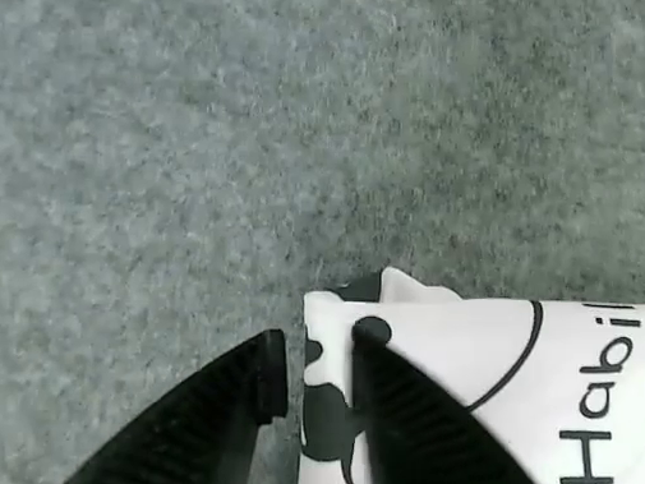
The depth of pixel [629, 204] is 22 cm.
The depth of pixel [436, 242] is 20 cm.
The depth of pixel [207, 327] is 18 cm.
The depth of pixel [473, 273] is 21 cm.
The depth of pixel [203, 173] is 18 cm.
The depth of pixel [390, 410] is 10 cm.
